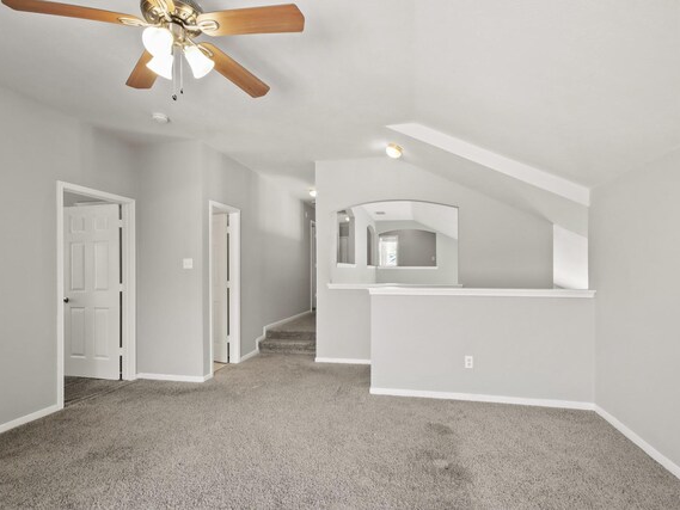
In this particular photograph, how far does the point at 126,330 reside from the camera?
4.06 meters

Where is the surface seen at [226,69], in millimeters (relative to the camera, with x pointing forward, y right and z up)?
(2026, -611, 997)

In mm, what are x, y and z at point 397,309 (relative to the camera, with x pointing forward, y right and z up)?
(3653, 555, -532)

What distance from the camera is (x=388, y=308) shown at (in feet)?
12.0

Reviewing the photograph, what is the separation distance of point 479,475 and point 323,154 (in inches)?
140

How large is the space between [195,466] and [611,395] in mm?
3087

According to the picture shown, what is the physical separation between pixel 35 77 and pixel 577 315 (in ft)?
15.1

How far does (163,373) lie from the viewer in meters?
4.08

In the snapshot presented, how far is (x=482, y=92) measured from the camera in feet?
7.85

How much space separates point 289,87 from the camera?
276 cm

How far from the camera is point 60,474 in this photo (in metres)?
2.22

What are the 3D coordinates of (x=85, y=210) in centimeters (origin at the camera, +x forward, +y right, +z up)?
(417, -282, 49)

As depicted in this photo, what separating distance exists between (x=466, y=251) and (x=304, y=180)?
270 cm

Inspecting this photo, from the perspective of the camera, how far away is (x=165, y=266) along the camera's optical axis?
4.10 meters

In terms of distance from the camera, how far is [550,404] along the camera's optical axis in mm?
3302

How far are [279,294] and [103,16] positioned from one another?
493cm

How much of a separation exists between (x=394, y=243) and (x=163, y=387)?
23.0 feet

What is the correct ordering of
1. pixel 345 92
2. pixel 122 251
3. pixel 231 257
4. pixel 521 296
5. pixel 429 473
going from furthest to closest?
1. pixel 231 257
2. pixel 122 251
3. pixel 521 296
4. pixel 345 92
5. pixel 429 473

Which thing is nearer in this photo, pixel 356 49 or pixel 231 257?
pixel 356 49

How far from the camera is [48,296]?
3.11m

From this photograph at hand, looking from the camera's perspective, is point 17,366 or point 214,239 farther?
point 214,239

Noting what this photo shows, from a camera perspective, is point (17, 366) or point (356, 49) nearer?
point (356, 49)

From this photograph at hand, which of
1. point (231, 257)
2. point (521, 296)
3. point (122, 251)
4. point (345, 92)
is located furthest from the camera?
point (231, 257)
